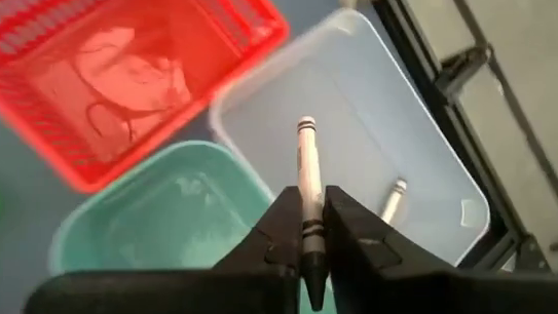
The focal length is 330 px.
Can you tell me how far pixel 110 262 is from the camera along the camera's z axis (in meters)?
0.21

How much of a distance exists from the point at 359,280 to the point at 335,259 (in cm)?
1.7

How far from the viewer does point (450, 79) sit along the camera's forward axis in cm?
28.8

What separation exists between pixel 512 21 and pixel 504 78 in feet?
1.00

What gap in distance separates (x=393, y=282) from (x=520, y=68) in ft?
6.20

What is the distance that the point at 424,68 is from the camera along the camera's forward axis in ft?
0.95

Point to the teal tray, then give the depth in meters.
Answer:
(159, 220), 0.225 meters

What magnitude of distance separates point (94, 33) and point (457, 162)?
26.4cm

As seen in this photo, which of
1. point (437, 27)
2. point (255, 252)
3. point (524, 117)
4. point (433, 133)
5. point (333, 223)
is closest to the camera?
point (255, 252)

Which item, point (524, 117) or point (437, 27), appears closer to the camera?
point (437, 27)

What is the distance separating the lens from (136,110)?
0.22m

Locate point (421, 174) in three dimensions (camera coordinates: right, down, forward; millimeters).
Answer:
(117, 15, 273)

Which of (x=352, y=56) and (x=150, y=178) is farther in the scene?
(x=352, y=56)

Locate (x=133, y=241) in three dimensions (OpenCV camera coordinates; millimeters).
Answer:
(-95, 55, 219)

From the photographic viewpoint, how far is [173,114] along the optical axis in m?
0.23

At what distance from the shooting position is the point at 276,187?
0.831 ft

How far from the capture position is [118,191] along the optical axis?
0.18 metres

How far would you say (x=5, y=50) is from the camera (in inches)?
7.50

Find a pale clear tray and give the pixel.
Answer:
(366, 127)

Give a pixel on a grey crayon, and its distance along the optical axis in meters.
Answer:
(307, 169), 0.123 meters
